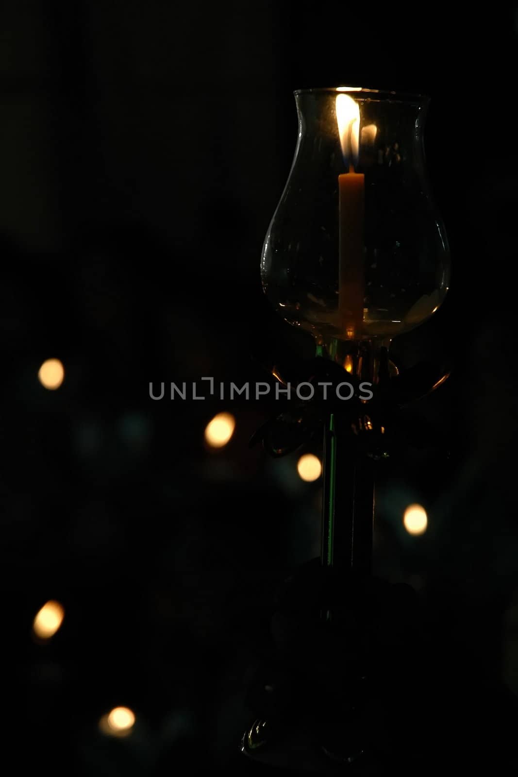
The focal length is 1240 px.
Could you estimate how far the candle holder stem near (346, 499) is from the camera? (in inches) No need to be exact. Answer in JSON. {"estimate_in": 27}
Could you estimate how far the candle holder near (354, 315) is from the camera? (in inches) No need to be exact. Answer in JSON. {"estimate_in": 26}
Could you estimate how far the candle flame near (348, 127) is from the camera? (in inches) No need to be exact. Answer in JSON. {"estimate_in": 25}
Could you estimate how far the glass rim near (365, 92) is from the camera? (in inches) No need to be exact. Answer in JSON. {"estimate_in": 25}
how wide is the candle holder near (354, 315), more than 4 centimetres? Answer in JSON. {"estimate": true}
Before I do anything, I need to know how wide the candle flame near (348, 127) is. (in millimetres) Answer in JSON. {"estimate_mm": 11}
